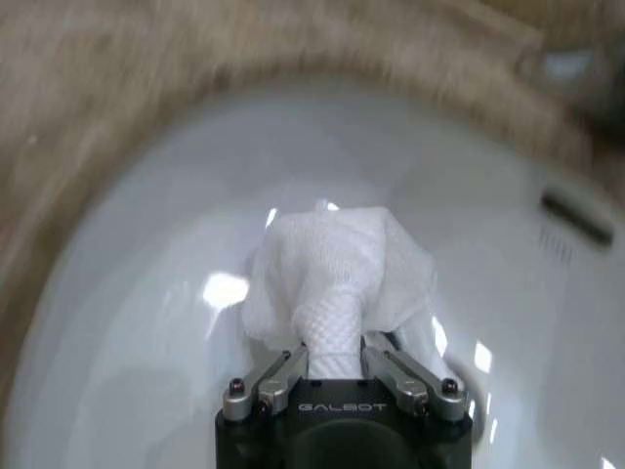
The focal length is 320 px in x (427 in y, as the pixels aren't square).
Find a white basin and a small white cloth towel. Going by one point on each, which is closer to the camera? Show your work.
White basin: at (131, 357), depth ≈ 22.4 cm
Small white cloth towel: at (339, 276), depth ≈ 18.1 cm
Depths: 18.1 < 22.4
Answer: small white cloth towel
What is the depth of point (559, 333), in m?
0.25
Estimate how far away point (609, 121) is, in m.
0.21
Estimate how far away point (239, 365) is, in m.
0.23
